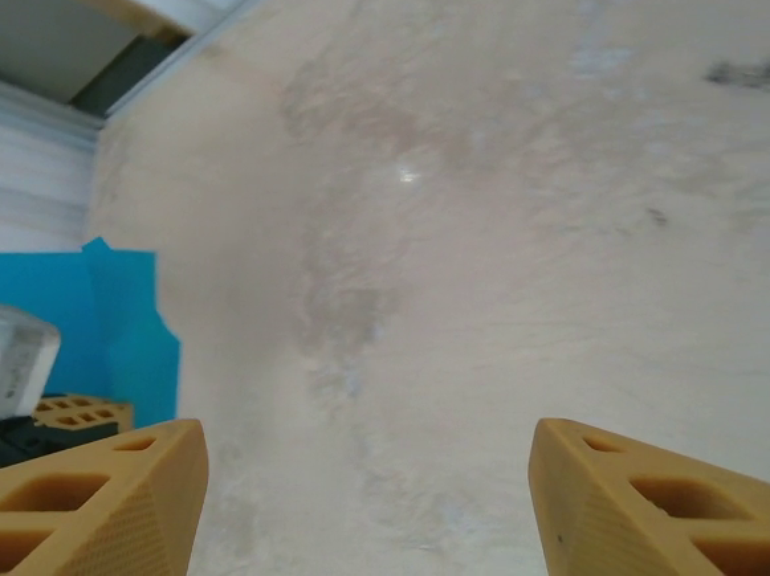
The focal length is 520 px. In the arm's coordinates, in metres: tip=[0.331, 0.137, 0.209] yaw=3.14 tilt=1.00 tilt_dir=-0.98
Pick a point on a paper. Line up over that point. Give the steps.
Paper: at (104, 311)
Going straight down, the gripper lands at: (658, 429)
Error right in the picture ≈ -0.252 m
Error up in the picture ≈ 0.066 m
Picture right, in the arm's axes = (cos(yaw), sin(yaw)) = (cos(3.14), sin(3.14)) = (-1.000, 0.002)
Picture up, in the arm's axes = (-sin(yaw), cos(yaw)) = (-0.002, -1.000)
Move = error right × picture right + error up × picture up = -0.252 × (-1.000, 0.002) + 0.066 × (-0.002, -1.000) = (0.252, -0.067) m
Target = tip + move = (0.331, 0.137) + (0.252, -0.067) = (0.583, 0.070) m
Length of the move = √(0.252² + (-0.067)²) = 0.261 m
Lined up before the move (within 0.02 m)? 0.261 ≥ 0.02, so no
